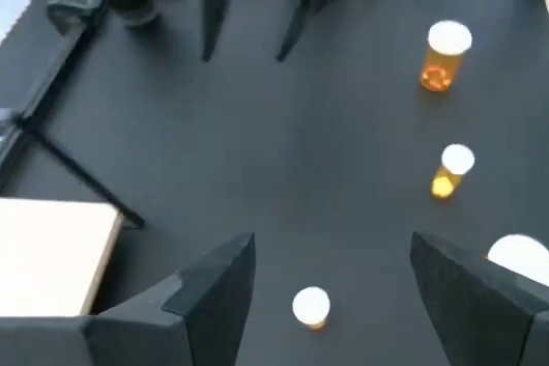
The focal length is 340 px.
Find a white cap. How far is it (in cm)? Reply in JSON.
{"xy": [450, 36], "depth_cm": 37.8}
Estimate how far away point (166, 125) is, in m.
0.44
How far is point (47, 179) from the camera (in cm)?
41.4
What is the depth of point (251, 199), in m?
0.37
